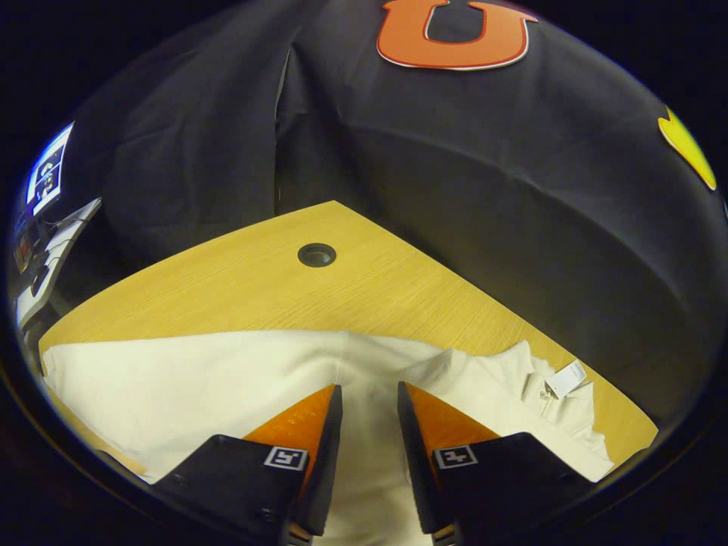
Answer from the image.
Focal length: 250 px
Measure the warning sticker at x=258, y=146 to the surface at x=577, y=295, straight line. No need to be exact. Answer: warning sticker not found
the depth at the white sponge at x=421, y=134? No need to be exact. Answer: no white sponge in this image
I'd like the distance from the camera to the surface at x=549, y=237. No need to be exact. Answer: 235 mm
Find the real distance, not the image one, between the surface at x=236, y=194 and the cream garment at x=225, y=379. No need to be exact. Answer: 592 mm
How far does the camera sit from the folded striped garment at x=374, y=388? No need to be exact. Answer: not in frame
